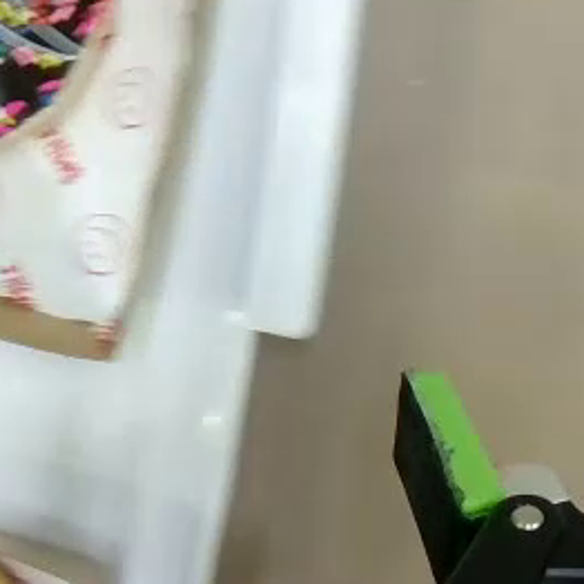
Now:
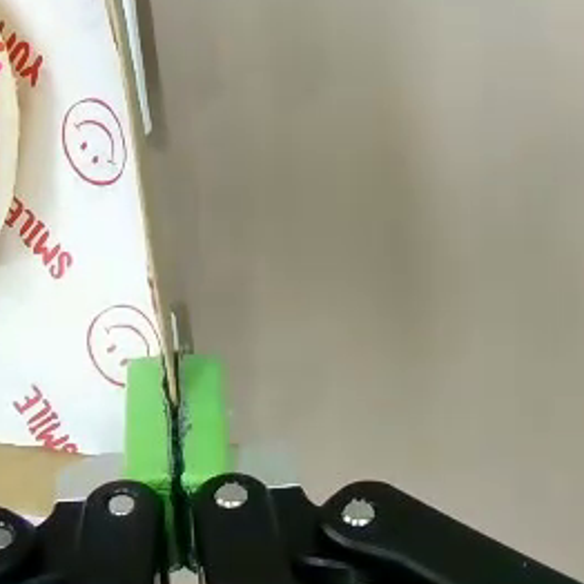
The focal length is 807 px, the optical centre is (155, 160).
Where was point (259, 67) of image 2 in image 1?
[520, 262]
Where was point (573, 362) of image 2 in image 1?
out of view
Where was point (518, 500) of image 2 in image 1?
out of view
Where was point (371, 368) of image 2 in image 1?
out of view
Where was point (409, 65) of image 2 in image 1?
out of view
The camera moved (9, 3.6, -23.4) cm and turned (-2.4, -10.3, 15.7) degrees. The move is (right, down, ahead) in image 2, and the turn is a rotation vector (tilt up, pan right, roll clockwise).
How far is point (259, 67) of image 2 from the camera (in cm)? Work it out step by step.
In image 1: (520, 262)
Lens distortion: too large to triangulate
Depth by eye ≈ 42.8 cm
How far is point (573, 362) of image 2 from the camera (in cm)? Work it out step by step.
In image 1: out of view, so can't triangulate
Depth by eye ≈ 38.0 cm
